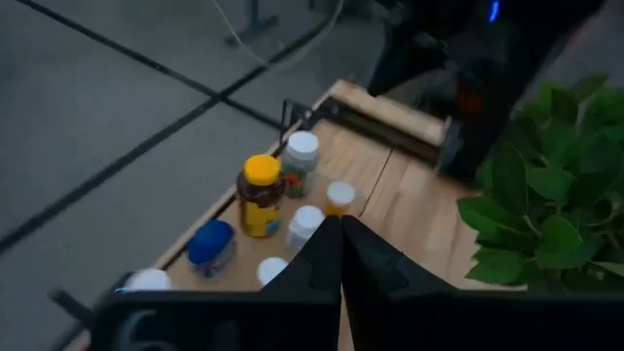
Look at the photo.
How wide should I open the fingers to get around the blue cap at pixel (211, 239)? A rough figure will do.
4 centimetres
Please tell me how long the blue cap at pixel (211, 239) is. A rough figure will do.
6 centimetres
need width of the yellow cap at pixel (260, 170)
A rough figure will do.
5 centimetres
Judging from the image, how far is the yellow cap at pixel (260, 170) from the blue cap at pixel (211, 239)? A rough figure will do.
11 centimetres
